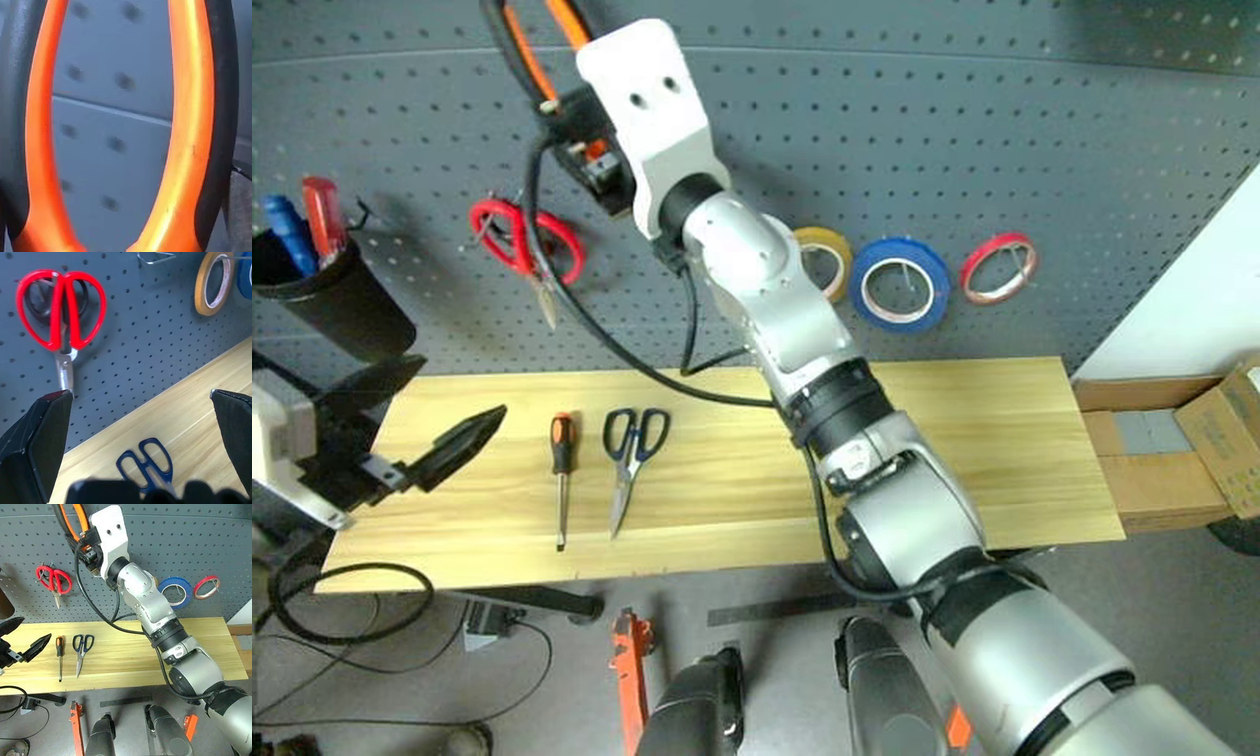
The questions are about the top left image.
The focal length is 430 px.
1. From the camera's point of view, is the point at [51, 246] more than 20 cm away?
Nope
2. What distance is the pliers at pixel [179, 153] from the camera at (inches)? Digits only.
3.4
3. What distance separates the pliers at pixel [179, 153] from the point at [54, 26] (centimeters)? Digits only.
3.4
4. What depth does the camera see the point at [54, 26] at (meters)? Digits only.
0.084
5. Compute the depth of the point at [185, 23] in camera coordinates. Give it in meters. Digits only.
0.088
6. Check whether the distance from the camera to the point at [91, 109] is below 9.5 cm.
Nope
